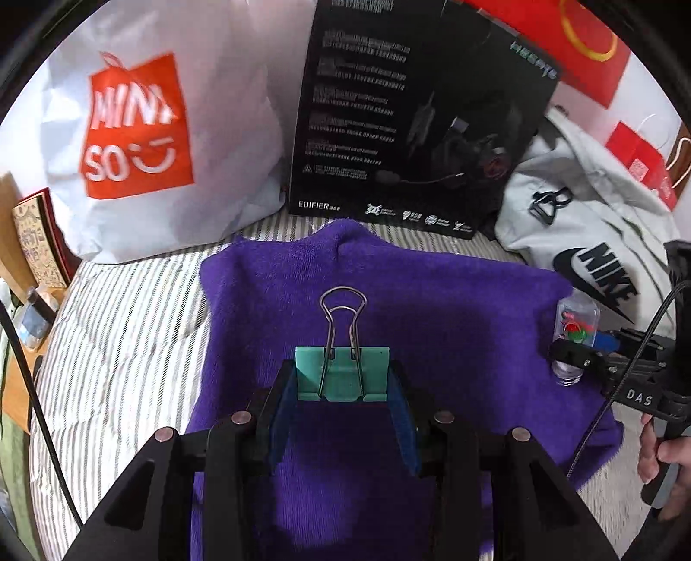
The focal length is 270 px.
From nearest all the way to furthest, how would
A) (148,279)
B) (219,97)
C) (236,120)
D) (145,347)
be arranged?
1. (219,97)
2. (236,120)
3. (145,347)
4. (148,279)

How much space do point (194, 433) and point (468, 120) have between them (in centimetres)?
26.0

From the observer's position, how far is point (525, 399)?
168 millimetres

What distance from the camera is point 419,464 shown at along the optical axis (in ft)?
0.201

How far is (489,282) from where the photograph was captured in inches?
8.19

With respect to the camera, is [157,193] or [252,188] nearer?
[157,193]

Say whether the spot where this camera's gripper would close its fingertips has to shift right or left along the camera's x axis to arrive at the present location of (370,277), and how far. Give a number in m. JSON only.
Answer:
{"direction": "right", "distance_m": 0.021}

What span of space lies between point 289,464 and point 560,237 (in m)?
0.320

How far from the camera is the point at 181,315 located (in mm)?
169

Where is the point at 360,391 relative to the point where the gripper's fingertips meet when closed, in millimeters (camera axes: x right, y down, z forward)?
(9, 6, -17)

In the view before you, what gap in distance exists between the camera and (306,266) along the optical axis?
0.564ft

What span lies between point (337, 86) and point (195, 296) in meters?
0.187

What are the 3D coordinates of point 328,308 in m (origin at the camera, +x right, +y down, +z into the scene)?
(-0.009, 0.006, 0.179)

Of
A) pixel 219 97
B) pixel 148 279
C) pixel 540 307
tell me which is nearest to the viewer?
pixel 219 97

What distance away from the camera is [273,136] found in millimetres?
170

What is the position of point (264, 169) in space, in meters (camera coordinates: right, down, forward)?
(-0.062, -0.104, 0.188)

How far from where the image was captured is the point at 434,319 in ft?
0.642

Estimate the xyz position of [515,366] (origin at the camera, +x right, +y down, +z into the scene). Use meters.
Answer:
(0.146, 0.056, 0.184)

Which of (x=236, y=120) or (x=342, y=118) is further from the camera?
(x=342, y=118)

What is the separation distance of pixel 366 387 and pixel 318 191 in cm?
17.8

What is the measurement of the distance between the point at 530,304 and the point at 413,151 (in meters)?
0.183

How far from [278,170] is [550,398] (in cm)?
31.7

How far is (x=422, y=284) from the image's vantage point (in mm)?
200

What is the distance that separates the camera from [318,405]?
14.7cm

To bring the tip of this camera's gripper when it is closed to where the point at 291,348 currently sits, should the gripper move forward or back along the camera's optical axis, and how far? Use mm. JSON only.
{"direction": "forward", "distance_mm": 32}

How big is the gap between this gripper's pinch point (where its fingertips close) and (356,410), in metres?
0.038
